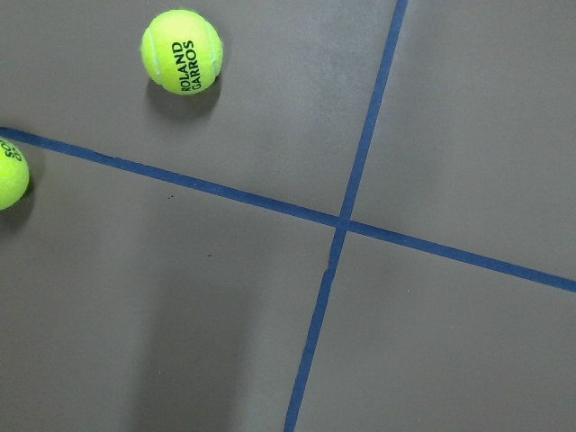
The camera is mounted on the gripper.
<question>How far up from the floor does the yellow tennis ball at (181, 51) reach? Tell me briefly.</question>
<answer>It's 6 centimetres tall.</answer>
